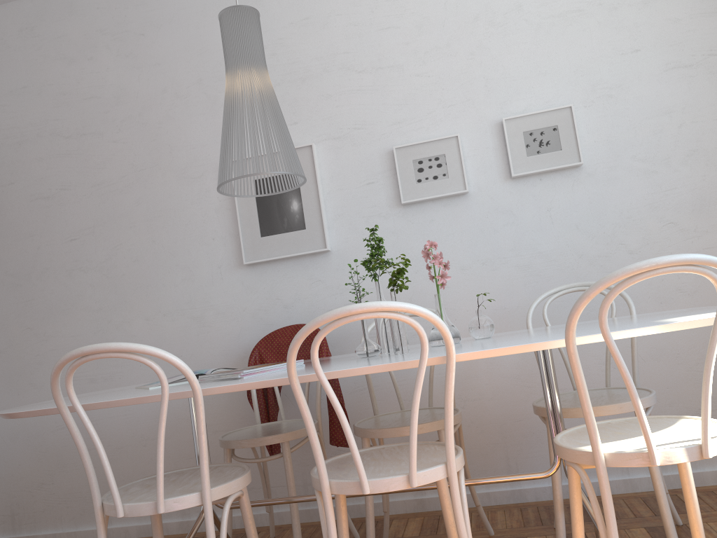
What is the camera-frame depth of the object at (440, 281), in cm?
202.2
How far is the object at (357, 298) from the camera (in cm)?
195.0
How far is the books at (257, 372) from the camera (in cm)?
193.8
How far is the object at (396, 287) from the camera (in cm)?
183.0
